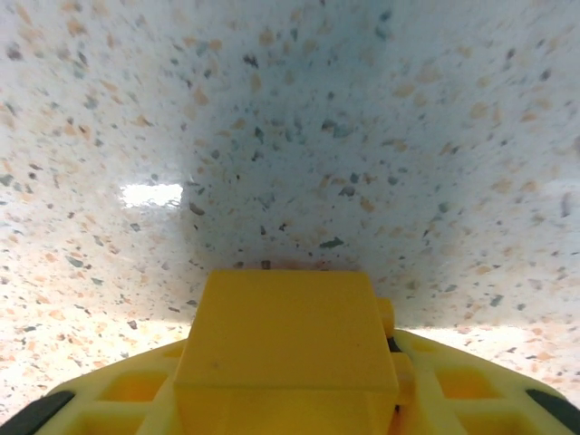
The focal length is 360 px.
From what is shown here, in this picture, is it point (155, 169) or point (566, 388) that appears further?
point (566, 388)

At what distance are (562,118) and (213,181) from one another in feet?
0.245

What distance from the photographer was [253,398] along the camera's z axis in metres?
0.063

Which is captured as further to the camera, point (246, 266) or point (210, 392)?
point (246, 266)

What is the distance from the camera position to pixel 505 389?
0.203 ft

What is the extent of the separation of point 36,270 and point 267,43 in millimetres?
86

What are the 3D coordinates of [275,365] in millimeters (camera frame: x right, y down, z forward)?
(-3, 27, 65)

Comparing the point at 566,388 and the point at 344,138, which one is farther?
the point at 566,388

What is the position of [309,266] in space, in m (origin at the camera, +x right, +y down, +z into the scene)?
(0.005, 0.012, 0.092)

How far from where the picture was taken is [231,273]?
8.9 centimetres

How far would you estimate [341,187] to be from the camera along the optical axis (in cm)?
8.1

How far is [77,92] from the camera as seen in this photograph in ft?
0.239

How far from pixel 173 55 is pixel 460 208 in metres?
0.070

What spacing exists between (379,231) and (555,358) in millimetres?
71

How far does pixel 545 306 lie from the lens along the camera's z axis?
9.5 centimetres

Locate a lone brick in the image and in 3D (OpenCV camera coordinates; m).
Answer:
(285, 335), at (-0.001, 0.023, 0.071)

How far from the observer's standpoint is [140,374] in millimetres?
68

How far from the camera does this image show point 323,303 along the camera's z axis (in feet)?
0.260
